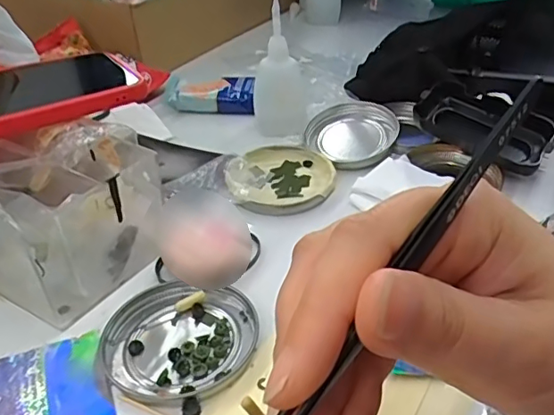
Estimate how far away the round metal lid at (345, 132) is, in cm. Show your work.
Edges: (303, 133), (399, 133)
Actual size ≈ 8.1 cm
Size in the image = 399 − 303 = 96 px
Focal length ≈ 550 px
Depth = focal length × actual size / size in the image = 550 × 8.1 / 96 = 46.4 cm
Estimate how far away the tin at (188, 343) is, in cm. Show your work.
Edges: (98, 343), (256, 343)
Actual size ≈ 8.5 cm
Size in the image = 256 − 98 = 158 px
Depth = focal length × actual size / size in the image = 550 × 8.5 / 158 = 29.6 cm
